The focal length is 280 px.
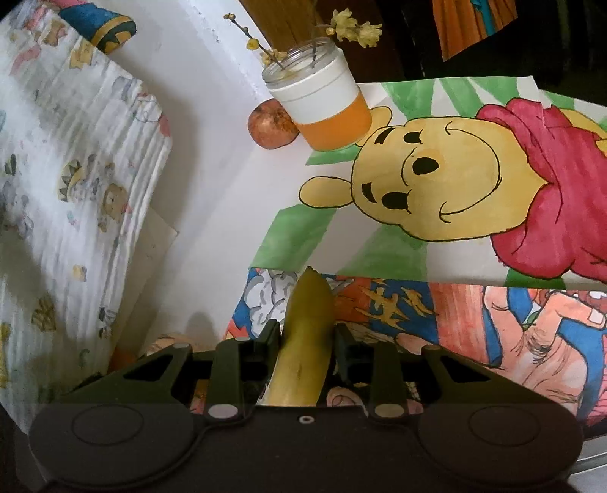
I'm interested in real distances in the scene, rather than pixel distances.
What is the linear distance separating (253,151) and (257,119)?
0.062 meters

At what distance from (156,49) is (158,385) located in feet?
1.143

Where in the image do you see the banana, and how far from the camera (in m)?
(304, 341), 0.125 m

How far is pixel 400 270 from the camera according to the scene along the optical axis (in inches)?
7.42

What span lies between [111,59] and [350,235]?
1.007ft

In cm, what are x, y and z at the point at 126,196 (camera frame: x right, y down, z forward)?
(-16.7, -6.0, 22.0)

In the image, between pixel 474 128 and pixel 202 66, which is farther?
pixel 202 66

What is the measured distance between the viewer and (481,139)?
20.3cm

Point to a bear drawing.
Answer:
(436, 190)

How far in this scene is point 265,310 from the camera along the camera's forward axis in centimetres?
22.7

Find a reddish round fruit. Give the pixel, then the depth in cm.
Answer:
[269,127], 30.9 cm

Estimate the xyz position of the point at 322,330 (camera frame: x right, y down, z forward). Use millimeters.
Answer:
(7, 32, 128)

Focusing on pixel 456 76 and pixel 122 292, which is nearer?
pixel 122 292

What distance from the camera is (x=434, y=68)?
0.450 meters

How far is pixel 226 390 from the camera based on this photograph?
0.064m

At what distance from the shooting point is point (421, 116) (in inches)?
9.90

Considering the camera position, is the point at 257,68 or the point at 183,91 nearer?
the point at 183,91

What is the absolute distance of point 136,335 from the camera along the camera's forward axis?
0.275 m

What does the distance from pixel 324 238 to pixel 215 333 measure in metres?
0.127

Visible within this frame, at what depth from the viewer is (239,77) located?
0.325 metres
